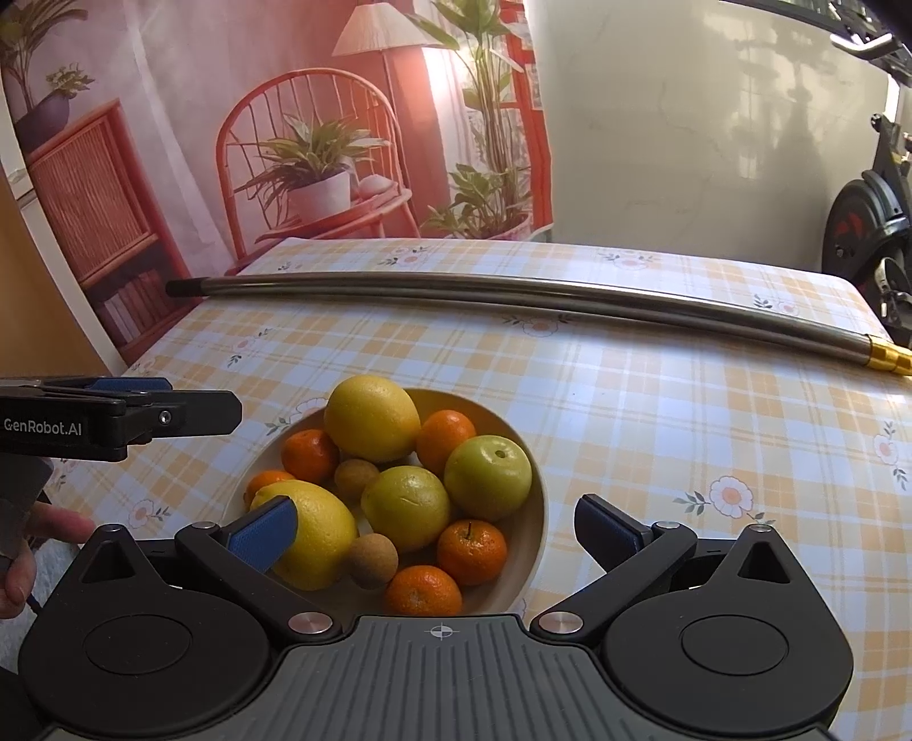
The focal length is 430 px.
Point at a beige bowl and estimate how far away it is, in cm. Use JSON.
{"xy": [524, 531], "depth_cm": 20.7}
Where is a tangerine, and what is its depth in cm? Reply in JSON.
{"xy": [419, 590], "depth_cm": 17.8}
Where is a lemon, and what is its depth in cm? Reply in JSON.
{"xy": [328, 528], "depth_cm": 19.8}
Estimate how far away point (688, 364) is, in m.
0.29
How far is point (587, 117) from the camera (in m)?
1.05
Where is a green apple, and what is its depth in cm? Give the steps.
Pixel: (489, 472)
Opposite edges: (459, 446), (519, 506)
Span in the image = sqrt((519 - 459)**2 + (506 - 446)**2) = 85 px
True span ~ 4.5 cm
Depth = focal length * true span / span in the image = 430 * 4.5 / 85 = 22.8 cm
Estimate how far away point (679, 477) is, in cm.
22.9
